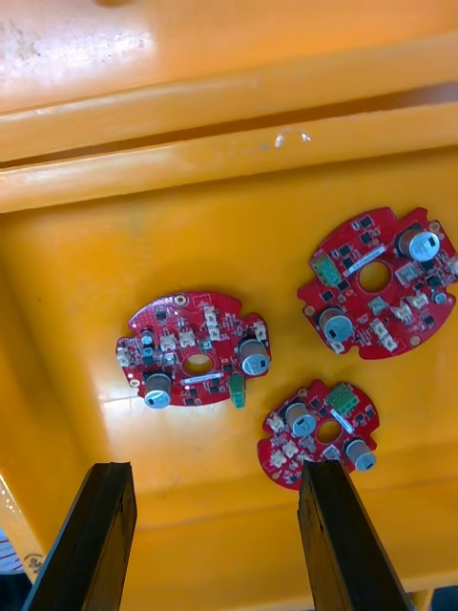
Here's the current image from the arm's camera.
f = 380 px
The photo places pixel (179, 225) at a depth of 20.6cm.
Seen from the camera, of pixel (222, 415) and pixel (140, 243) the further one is pixel (222, 415).
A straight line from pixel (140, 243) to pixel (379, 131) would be 13.0cm long.
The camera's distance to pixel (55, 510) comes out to 22.8cm.
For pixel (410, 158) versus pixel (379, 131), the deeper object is pixel (410, 158).
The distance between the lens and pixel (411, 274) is 21.6cm.
